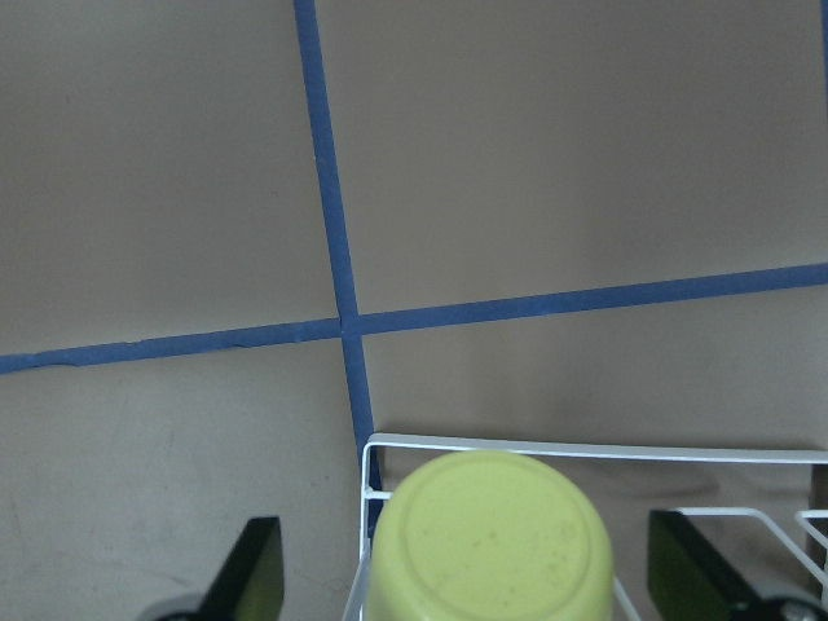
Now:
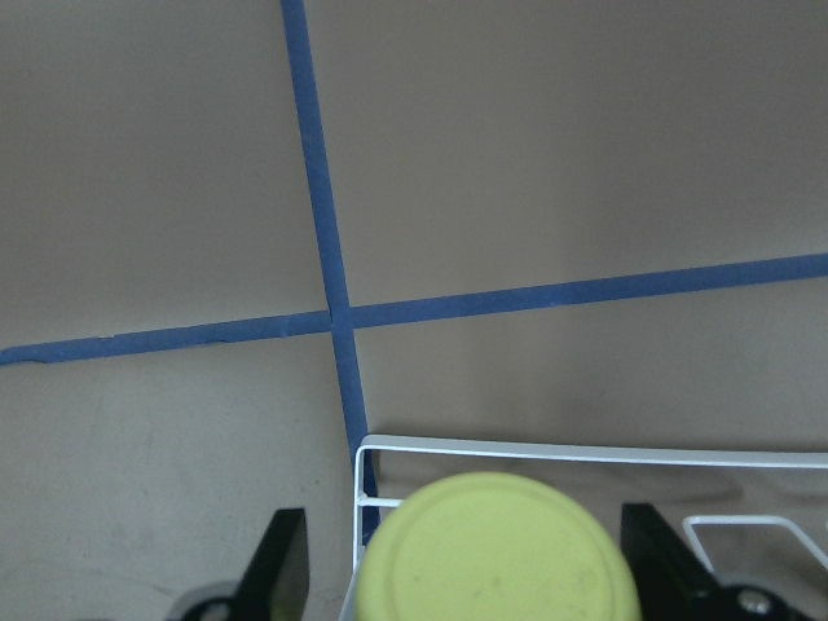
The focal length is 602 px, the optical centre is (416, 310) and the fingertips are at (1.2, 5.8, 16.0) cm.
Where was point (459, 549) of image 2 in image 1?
[462, 508]
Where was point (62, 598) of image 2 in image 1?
[84, 589]
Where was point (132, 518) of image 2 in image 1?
[153, 512]
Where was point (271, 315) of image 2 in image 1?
[285, 321]
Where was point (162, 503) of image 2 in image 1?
[181, 498]
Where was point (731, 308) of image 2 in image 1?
[708, 317]
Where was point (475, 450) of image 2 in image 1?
[473, 447]
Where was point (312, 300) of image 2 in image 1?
[323, 308]
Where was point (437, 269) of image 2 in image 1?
[439, 280]
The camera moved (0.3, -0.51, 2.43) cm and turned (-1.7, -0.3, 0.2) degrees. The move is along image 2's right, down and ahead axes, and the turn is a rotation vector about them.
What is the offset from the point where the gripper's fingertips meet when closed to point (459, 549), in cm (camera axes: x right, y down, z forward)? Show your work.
Match in image 1: (462, 508)
Lens distortion: small
Corrected for the turn = (462, 508) rotated by (1.7, 0.3, -0.2) degrees = (465, 488)
Shift in y = 488 - 549 = -61 px
Pixels from centre = 488 - 310 = 178 px
Depth = (focal length * move down - pixels from centre * move ahead) / shift = (602 * (-0.51) - 178 * 2.43) / (-61) = (-307.02 - 432.54) / (-61) = -739.56 / (-61) = 12.1 cm
Right of the camera = (x - centre x) * depth / focal length = (459 - 416) * 12.1 / 602 = 0.9 cm
Down from the camera = (y - centre y) * depth / focal length = (549 - 310) * 12.1 / 602 = 4.8 cm
From the fingertips = (right, down, depth) - fingertips = (0.9, 4.8, 12.1) - (1.2, 5.8, 16.0) = (-0.3, -1.0, -3.9) cm
Would closing now pinch that exact spot? maybe
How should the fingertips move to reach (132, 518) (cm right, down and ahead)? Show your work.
Match in image 1: (153, 512)
Lens distortion: small
Corrected for the turn = (153, 512) rotated by (1.7, 0.3, -0.2) degrees = (160, 493)
Shift in x = 160 - 132 = 28 px
Pixels from centre = 160 - 416 = -256 px
Depth = (focal length * move right - pixels from centre * move ahead) / shift = (602 * 0.3 - (-256) * 2.43) / 28 = (180.6 - (-622.08)) / 28 = 802.68 / 28 = 28.7 cm
Right of the camera = (x - centre x) * depth / focal length = (132 - 416) * 28.7 / 602 = -13.5 cm
Down from the camera = (y - centre y) * depth / focal length = (518 - 310) * 28.7 / 602 = 9.9 cm
From the fingertips = (right, down, depth) - fingertips = (-13.5, 9.9, 28.7) - (1.2, 5.8, 16.0) = (-14.7, 4.1, 12.7) cm
Would closing now pinch that exact spot? no
